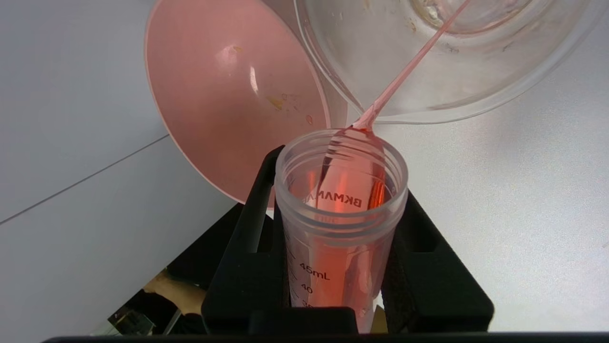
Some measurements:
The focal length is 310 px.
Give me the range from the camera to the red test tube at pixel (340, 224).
Approx. 7.4 cm
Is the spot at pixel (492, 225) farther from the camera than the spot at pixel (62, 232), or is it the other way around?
The spot at pixel (62, 232)
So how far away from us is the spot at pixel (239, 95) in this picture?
Approx. 26.0 cm
